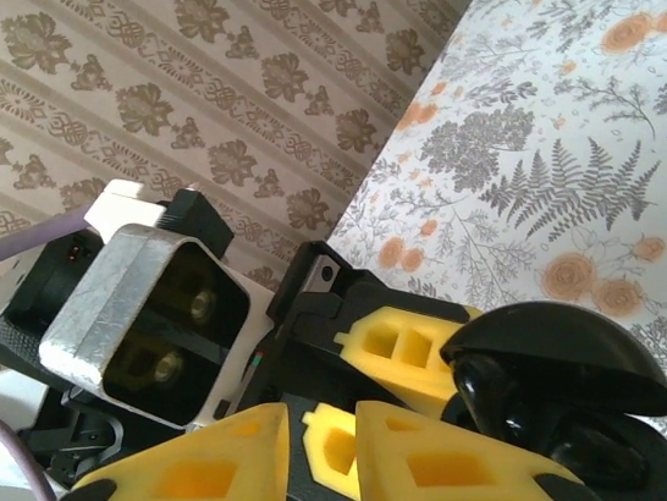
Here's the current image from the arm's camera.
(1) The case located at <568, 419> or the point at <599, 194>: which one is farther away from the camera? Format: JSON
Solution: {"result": "point at <599, 194>"}
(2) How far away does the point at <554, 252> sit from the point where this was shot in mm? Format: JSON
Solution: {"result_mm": 391}
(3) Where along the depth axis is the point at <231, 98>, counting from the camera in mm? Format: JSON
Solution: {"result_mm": 645}
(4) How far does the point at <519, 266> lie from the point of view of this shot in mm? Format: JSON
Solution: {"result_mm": 410}
